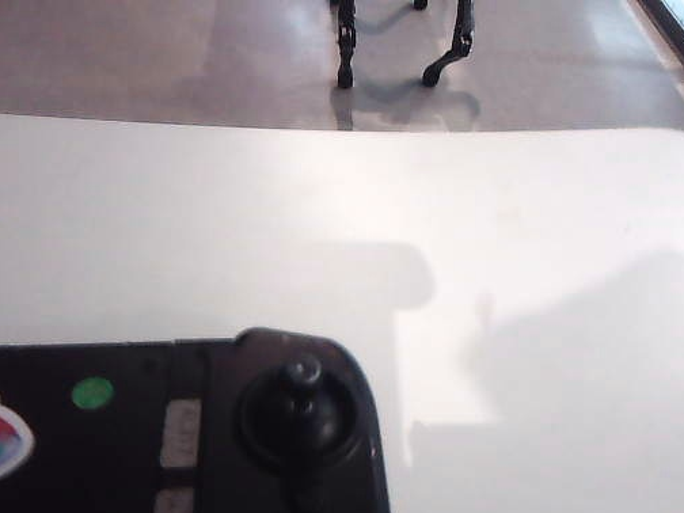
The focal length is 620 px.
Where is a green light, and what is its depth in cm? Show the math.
Position in the image: (92, 392)
Opposite edges: (72, 394), (113, 394)
Span in pixels = 113 - 72 = 41 px
Real span: about 1.0 cm
Depth = focal length * real span / span in pixels = 620 * 1.0 / 41 = 15.1 cm
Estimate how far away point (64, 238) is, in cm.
23.5
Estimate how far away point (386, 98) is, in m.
1.57
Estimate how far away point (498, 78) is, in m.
1.68
